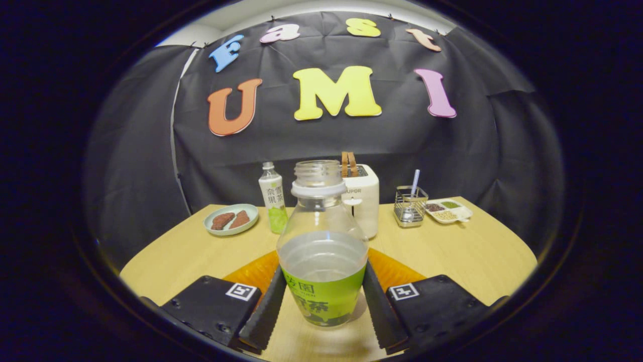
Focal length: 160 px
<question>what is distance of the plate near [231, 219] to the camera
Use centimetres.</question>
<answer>About 47.9 centimetres</answer>
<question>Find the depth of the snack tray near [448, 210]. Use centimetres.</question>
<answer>About 40.5 centimetres</answer>
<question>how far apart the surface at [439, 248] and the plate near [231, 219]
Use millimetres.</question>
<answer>About 624 millimetres</answer>
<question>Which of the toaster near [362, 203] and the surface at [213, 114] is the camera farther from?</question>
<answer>The surface at [213, 114]</answer>
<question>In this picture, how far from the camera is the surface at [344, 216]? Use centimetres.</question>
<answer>About 10.6 centimetres</answer>
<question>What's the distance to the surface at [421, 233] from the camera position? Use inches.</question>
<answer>About 13.8 inches</answer>
